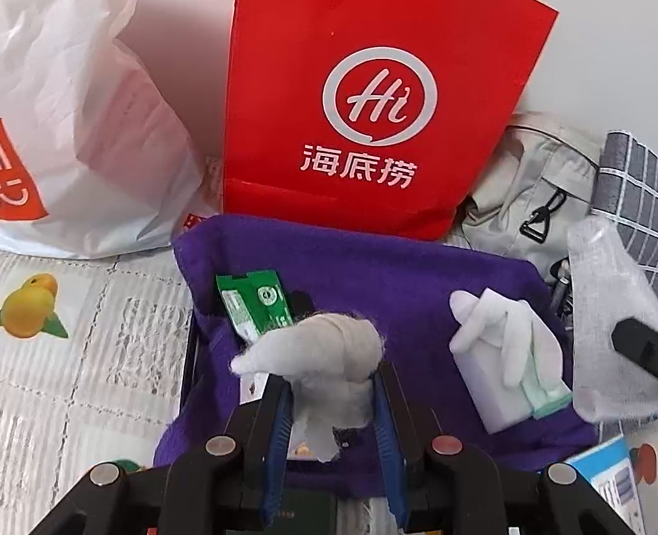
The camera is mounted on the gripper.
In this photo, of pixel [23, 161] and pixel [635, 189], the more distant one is pixel [635, 189].
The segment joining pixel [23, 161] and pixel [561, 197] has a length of 459 mm.
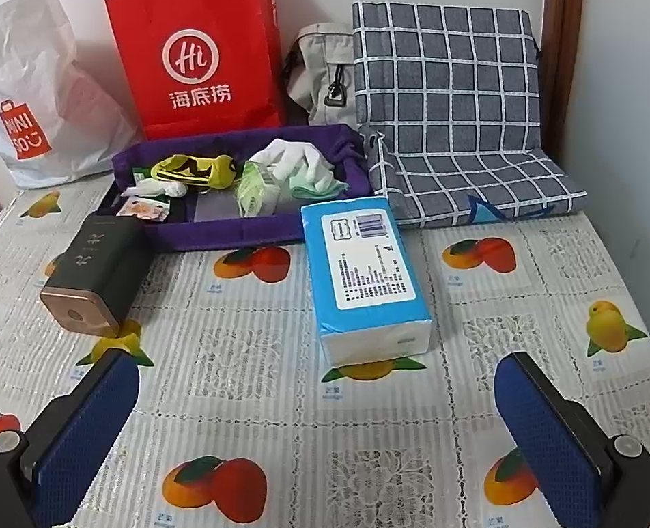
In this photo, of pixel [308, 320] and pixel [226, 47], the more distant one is pixel [226, 47].
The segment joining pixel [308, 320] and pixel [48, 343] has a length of 286 mm.
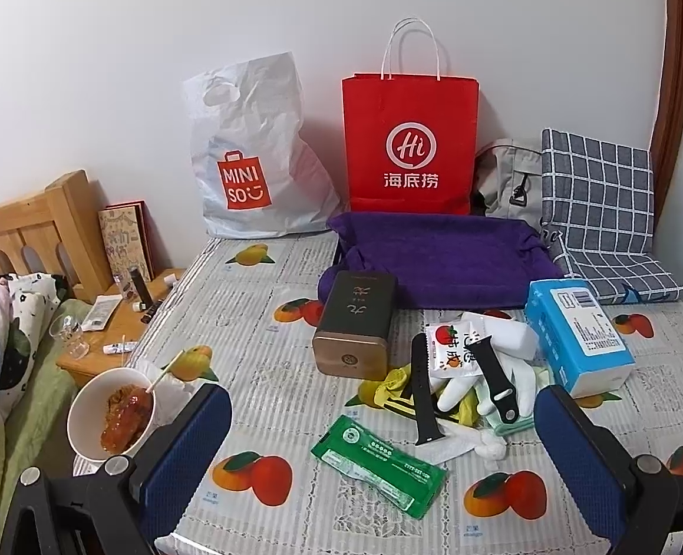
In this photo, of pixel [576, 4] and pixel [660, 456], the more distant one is pixel [576, 4].
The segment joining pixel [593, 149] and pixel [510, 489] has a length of 578 mm.
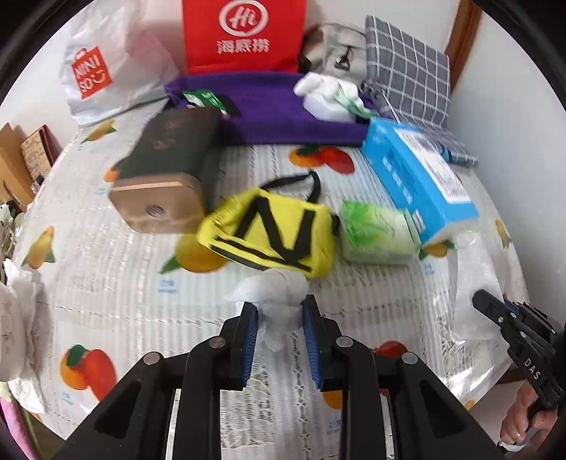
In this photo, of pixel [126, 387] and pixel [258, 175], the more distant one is pixel [258, 175].
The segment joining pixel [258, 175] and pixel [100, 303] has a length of 204 mm.
